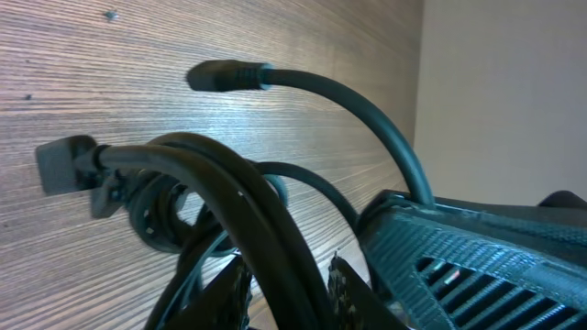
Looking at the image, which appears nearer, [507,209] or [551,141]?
[507,209]

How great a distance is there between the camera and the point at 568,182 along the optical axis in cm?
66.8

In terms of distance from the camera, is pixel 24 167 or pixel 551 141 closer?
pixel 24 167

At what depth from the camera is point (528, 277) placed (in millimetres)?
71

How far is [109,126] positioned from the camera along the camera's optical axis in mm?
222

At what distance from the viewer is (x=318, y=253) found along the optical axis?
0.497 m

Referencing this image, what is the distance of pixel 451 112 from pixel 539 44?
22.4 centimetres

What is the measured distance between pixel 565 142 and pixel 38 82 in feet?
2.967

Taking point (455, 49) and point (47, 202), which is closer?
point (47, 202)

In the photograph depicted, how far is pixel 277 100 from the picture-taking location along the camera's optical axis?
0.369m

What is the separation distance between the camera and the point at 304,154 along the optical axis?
429 mm

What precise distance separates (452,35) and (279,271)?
87.2 cm

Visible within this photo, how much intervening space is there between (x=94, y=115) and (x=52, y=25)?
60mm

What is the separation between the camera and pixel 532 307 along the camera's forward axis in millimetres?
75

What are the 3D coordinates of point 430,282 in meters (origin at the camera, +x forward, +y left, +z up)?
(0.080, -0.037, -0.032)

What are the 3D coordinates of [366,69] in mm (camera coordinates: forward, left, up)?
(556, -135, 181)

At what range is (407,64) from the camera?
0.733 m
